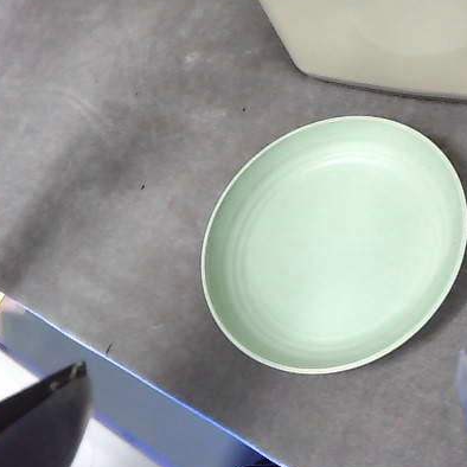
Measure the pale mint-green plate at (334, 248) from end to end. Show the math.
Actual size: about 19.8 cm
Edge pixels: (235, 344), (434, 144)
Apparent size = sqrt((434 - 235)^2 + (344 - 144)^2) = 282 px
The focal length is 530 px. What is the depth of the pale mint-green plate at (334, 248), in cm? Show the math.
Depth = focal length * actual size / apparent size = 530 * 19.8 / 282 = 37.2 cm
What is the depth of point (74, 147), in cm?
57.9
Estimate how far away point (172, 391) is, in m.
0.415
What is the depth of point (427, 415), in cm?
33.1
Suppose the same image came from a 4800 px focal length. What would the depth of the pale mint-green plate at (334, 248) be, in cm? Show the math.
Depth = focal length * actual size / apparent size = 4800 * 19.8 / 282 = 337.0 cm
